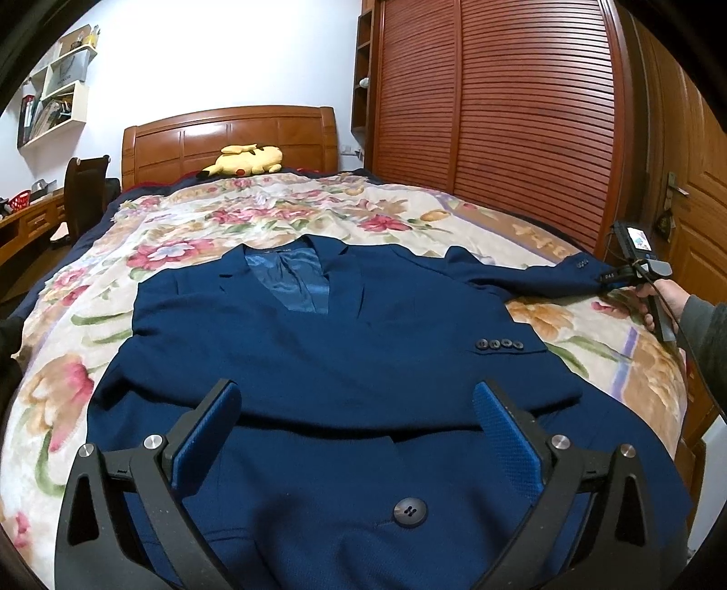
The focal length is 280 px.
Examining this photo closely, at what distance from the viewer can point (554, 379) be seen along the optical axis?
0.659ft

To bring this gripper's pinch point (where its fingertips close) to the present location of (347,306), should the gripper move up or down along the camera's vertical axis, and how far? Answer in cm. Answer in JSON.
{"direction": "up", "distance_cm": 3.2}

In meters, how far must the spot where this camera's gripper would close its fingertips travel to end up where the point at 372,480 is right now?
0.071

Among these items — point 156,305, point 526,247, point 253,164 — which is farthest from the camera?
point 253,164

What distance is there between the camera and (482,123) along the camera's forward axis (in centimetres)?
78.8

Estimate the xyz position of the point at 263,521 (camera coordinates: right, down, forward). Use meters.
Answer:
(-0.051, 0.119, 0.113)

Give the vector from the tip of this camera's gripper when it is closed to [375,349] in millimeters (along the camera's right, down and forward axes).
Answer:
(18, 7, 129)

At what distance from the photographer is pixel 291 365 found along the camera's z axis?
22.1cm

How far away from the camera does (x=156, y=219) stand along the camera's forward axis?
0.777 meters

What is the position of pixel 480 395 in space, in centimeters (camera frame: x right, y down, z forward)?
(5.0, 3.7, 10.2)

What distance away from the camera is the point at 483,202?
906mm

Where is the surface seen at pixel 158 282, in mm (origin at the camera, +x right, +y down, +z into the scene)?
(-281, -30, 325)

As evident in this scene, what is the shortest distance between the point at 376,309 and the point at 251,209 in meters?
0.688

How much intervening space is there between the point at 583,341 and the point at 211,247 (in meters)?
0.658

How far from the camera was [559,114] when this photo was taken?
20.54 inches

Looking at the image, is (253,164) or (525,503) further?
(253,164)

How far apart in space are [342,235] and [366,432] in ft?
1.506

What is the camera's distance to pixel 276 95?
1375mm

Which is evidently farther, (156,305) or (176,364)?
(156,305)

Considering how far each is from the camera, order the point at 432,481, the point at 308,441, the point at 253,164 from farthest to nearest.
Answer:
the point at 253,164 → the point at 308,441 → the point at 432,481

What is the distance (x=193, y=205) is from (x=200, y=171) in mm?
409

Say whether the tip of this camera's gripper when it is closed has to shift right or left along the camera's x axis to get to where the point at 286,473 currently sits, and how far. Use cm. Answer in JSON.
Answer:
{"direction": "left", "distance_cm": 4.3}

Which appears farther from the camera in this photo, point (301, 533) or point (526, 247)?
point (526, 247)

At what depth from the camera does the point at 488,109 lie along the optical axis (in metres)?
0.741

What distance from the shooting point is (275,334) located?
0.826 feet

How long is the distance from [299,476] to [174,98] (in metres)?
1.962

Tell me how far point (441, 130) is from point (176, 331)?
3.898ft
